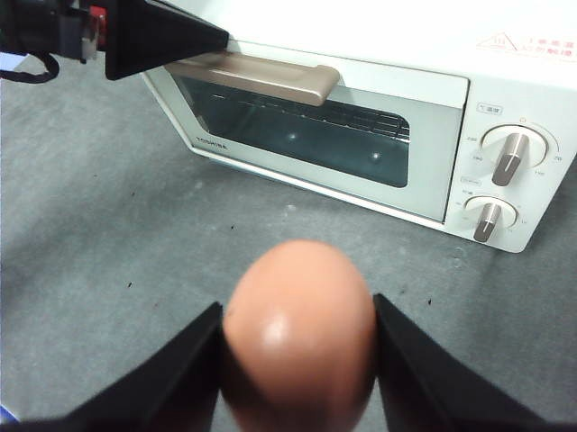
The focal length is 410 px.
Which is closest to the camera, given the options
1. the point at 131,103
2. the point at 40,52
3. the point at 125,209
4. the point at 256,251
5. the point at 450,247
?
the point at 40,52

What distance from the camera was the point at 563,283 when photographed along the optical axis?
0.347 metres

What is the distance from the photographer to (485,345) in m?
0.334

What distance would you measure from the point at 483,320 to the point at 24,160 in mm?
613

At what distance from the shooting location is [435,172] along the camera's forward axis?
30.7cm

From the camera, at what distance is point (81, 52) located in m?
0.239

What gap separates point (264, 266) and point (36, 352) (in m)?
0.416

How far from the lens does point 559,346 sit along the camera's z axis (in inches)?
12.69

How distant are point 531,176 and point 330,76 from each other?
0.471 feet

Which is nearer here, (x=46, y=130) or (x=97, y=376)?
(x=97, y=376)

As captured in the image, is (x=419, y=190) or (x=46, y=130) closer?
(x=419, y=190)

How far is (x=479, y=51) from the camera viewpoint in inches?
8.82

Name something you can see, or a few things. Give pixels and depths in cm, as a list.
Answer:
- egg (297, 328): 9.4 cm

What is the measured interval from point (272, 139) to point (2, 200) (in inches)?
14.83

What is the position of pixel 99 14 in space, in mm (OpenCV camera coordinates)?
(-113, -116, 236)

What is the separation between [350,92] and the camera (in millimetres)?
277

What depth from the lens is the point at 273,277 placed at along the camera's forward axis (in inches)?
4.04

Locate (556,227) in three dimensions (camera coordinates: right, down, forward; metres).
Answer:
(0.239, 0.011, 0.374)
